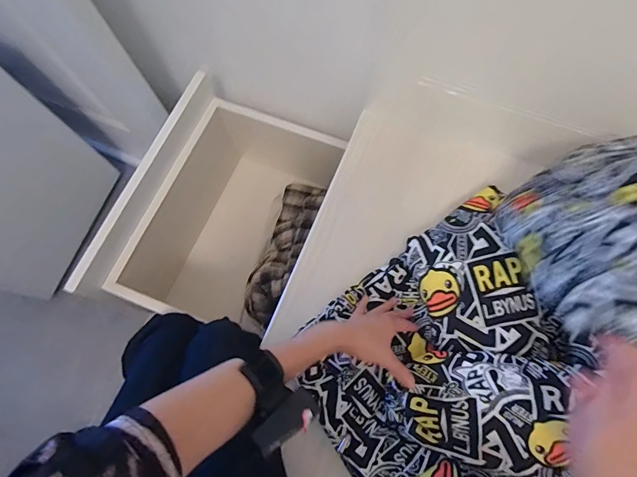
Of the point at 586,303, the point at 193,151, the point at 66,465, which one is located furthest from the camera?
the point at 193,151

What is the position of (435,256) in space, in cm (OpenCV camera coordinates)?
(16.4, 2.6, 50.7)

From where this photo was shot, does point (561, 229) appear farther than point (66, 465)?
Yes

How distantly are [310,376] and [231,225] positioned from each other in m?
0.548

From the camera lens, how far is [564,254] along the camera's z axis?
1.199ft

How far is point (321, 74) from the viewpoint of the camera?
38.98 inches

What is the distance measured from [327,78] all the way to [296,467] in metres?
0.901

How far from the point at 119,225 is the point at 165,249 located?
150 millimetres

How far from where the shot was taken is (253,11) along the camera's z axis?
0.837 metres

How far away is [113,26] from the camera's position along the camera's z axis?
28.45 inches

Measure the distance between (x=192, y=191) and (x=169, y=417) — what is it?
578 millimetres

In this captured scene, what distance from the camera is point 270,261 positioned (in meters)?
0.731

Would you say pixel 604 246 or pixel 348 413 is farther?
pixel 348 413

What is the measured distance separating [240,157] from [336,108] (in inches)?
12.30

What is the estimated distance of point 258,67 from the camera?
927 millimetres

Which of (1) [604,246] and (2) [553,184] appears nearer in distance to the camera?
(1) [604,246]

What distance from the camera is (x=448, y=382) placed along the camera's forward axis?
440 millimetres

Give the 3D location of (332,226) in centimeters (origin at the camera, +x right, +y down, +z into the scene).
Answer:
(2.5, -2.0, 60.3)

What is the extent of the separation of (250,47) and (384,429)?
0.855 meters

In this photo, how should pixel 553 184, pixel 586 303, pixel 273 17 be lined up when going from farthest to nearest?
pixel 273 17, pixel 553 184, pixel 586 303

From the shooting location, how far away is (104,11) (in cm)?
69.5

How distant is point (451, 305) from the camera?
49.0 centimetres

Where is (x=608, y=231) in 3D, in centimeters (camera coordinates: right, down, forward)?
(28.0, -0.6, 34.3)
